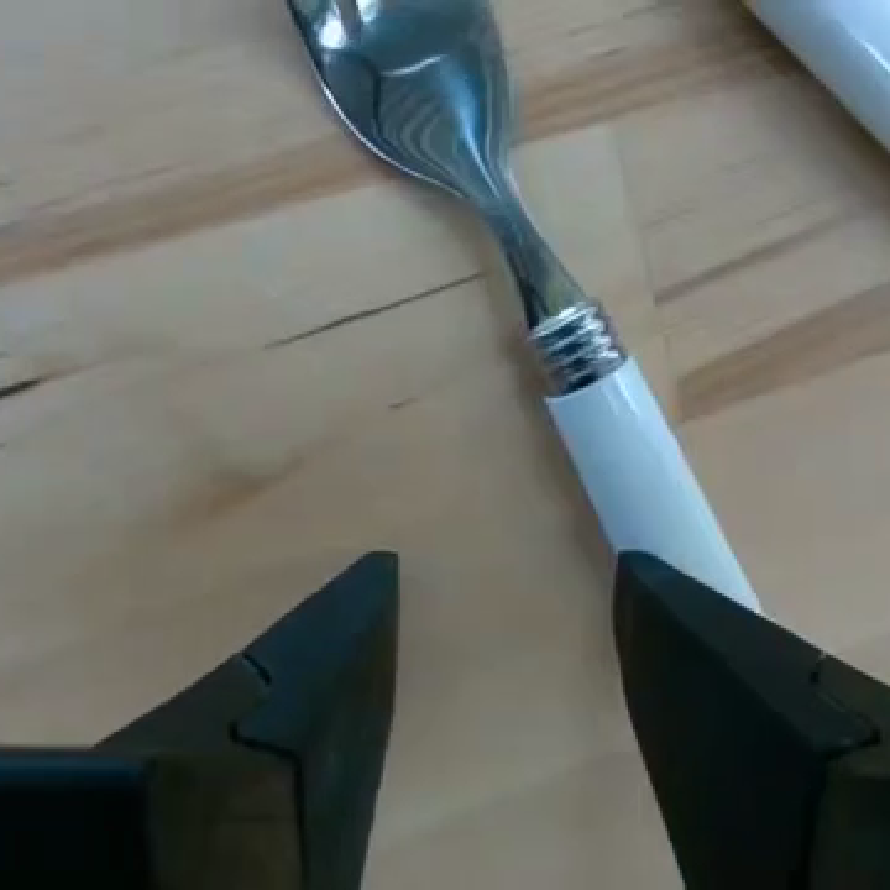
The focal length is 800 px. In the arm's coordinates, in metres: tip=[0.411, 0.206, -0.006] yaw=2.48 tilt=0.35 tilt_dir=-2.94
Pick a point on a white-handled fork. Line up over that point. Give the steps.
White-handled fork: pixel (589, 372)
Spot straight below the gripper: (519, 591)
Offset right in the image ≈ 0.007 m
Offset up in the image ≈ 0.030 m
Image right, in the arm's axes = (cos(yaw), sin(yaw)) = (cos(2.48), sin(2.48)) = (-0.789, 0.614)
Image up, in the arm's axes = (-sin(yaw), cos(yaw)) = (-0.614, -0.789)
Move = offset right × image right + offset up × image up = 0.007 × (-0.789, 0.614) + 0.030 × (-0.614, -0.789) = (-0.024, -0.019) m
Goal = tip + move = (0.411, 0.206) + (-0.024, -0.019) = (0.387, 0.187) m
Length of the move = √((-0.024)² + (-0.019)²) = 0.031 m
Lined up before the move (within 0.02 m)? 0.031 ≥ 0.02, so no
